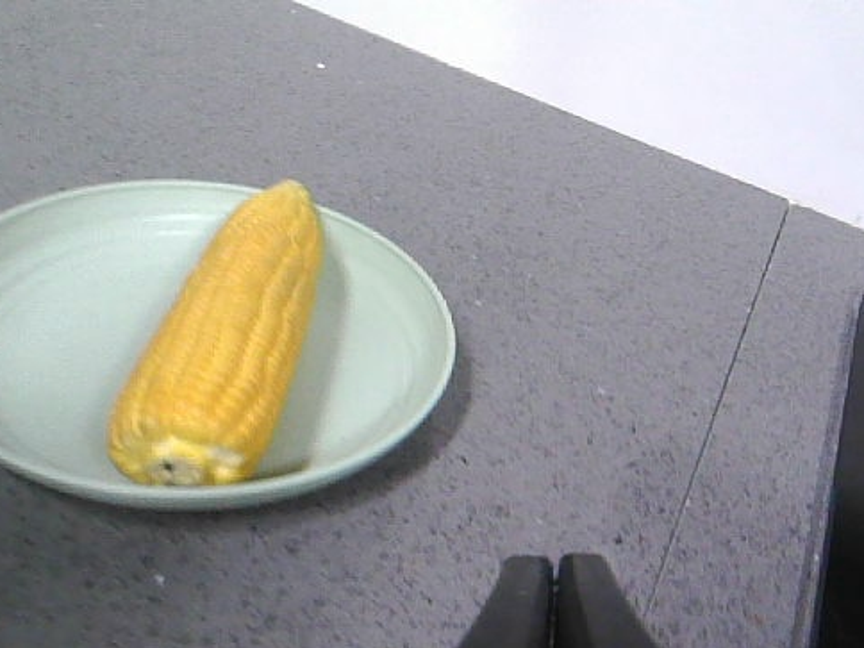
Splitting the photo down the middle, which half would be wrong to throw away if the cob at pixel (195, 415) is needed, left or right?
left
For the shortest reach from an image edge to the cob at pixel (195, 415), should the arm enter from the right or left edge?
left
